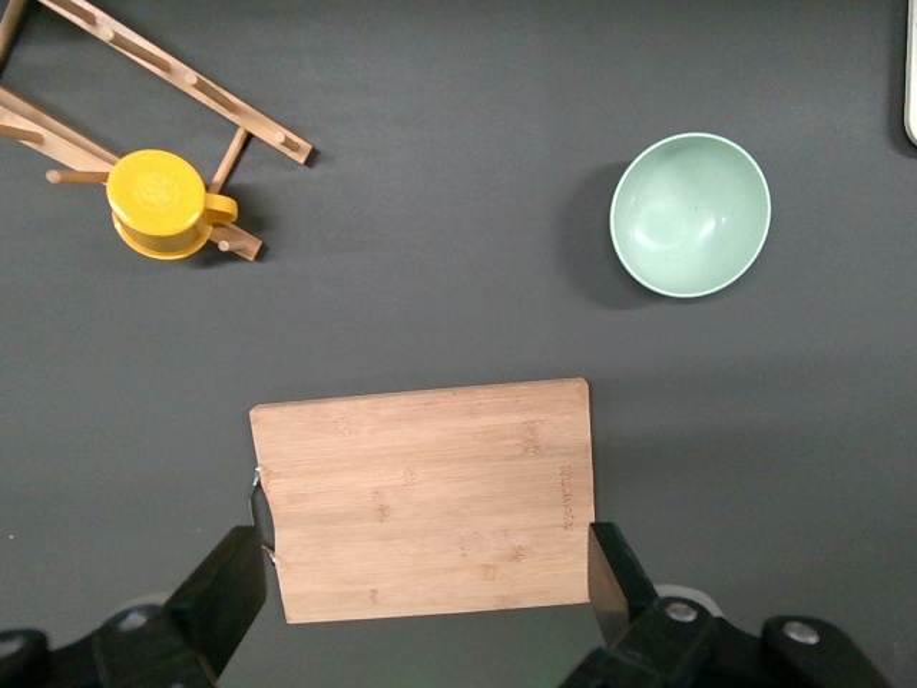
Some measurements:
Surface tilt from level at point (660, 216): 2 degrees
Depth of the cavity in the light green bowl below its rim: 3.8 cm
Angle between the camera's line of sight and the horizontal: 80 degrees
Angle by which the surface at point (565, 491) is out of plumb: 89 degrees
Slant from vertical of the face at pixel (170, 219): 62 degrees
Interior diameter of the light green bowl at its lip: 12.4 cm
